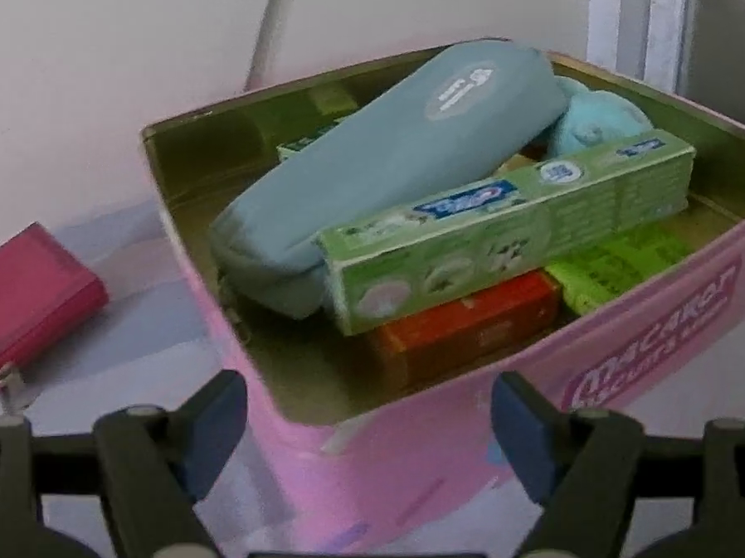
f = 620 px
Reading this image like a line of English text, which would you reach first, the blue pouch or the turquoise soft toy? the blue pouch
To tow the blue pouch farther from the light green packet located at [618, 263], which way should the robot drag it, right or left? left
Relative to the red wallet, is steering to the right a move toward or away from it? away from
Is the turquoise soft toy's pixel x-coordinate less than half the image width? no
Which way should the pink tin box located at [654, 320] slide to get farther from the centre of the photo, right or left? right
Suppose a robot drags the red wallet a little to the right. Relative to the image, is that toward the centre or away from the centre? toward the centre
